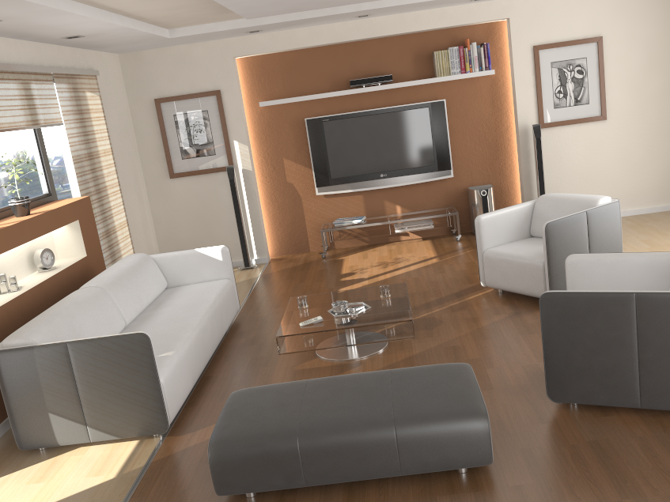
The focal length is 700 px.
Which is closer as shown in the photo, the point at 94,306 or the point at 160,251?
the point at 94,306

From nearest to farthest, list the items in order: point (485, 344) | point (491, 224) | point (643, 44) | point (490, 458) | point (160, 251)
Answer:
point (490, 458) → point (485, 344) → point (491, 224) → point (643, 44) → point (160, 251)

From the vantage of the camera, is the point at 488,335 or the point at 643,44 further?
the point at 643,44

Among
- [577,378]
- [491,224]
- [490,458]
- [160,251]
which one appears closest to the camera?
[490,458]

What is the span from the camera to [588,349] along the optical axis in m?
3.47

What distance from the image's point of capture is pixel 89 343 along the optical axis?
388 centimetres

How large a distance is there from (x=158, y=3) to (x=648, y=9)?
5128mm

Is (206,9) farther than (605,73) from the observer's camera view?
No

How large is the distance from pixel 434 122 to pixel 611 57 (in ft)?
6.60

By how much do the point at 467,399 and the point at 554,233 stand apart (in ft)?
7.59

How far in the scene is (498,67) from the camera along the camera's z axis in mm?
7803

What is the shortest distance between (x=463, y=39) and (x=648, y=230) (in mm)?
2863

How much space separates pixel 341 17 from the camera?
7.13 metres

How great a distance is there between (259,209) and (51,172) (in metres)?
2.41

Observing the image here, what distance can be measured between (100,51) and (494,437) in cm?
573

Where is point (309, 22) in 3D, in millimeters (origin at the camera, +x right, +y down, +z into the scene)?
(-255, -2323, 7176)

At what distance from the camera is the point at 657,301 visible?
326 cm

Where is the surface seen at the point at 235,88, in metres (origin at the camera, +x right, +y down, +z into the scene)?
(-1.09, -1.78, 7.75)

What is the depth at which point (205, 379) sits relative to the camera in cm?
485

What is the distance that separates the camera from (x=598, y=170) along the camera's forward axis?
305 inches

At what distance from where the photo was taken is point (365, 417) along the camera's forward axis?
3163 mm

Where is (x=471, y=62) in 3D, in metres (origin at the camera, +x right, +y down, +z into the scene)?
(1.50, -2.06, 7.64)

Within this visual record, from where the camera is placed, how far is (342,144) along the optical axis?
7986 millimetres
